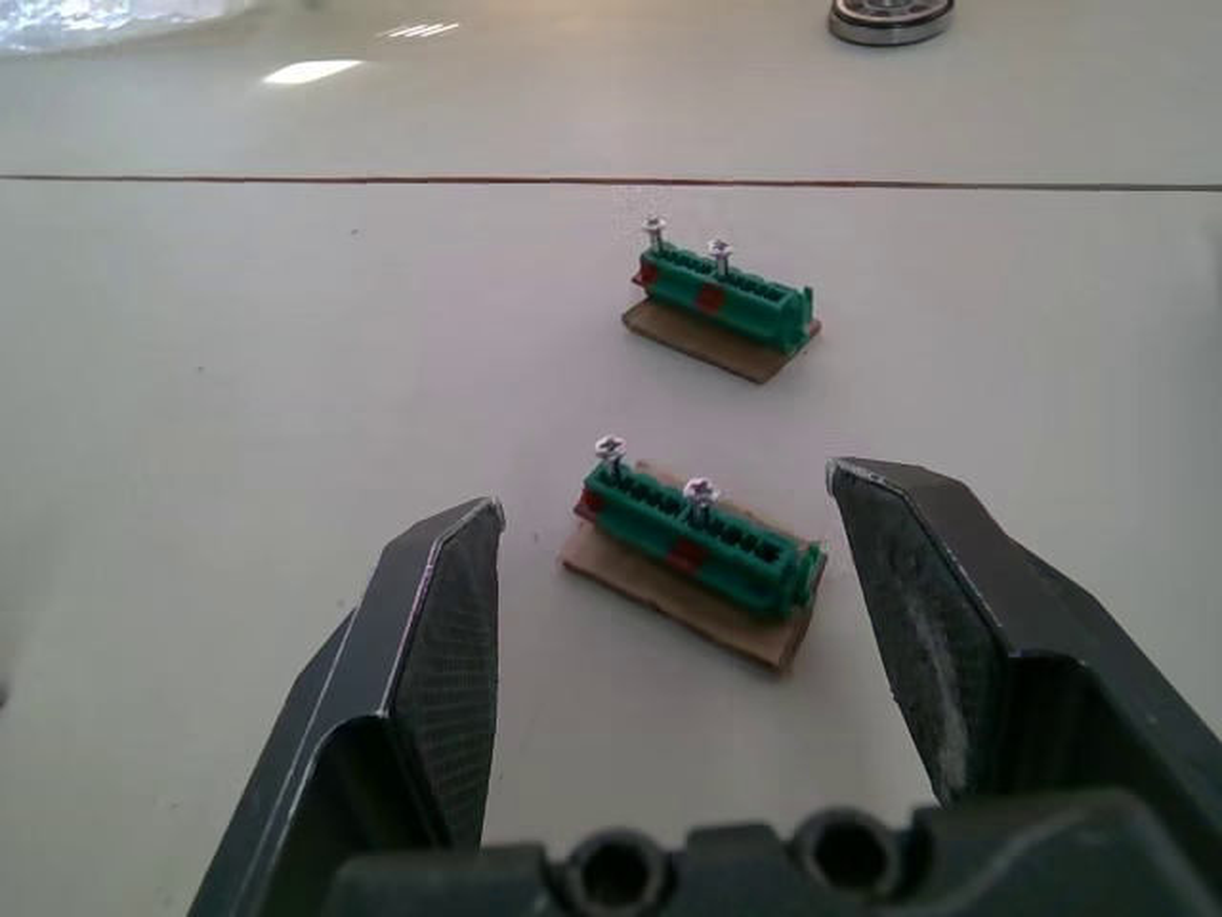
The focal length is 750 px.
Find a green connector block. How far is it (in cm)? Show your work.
Position in the image: (732, 554)
Edge pixels: (582, 496), (809, 591)
Size in the image = √((809 - 582)² + (591 - 496)²) = 246 px
Physical size ≈ 4.7 cm
Depth = focal length · physical size / size in the image = 750 · 4.7 / 246 = 14.3 cm
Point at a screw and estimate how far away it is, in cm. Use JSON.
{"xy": [701, 495], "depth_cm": 14.1}
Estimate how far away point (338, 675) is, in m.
0.065
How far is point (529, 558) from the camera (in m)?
0.155
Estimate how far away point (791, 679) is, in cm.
13.3
